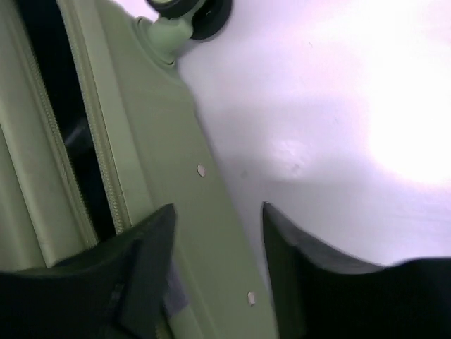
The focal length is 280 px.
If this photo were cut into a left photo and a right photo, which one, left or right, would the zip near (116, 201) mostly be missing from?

right

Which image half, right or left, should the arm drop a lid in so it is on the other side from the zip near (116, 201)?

right

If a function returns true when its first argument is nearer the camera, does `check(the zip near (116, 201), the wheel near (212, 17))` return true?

yes

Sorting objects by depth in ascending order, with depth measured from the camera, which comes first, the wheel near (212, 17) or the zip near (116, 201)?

the zip

